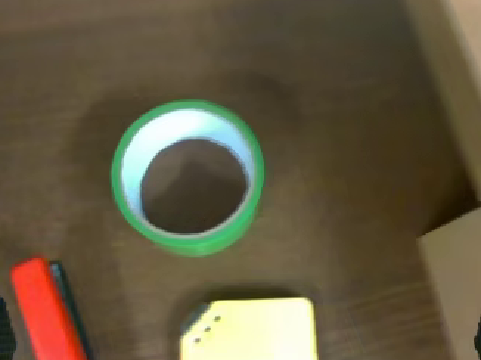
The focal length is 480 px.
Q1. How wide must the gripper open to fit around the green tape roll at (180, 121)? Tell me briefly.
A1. 8.8 cm wide.

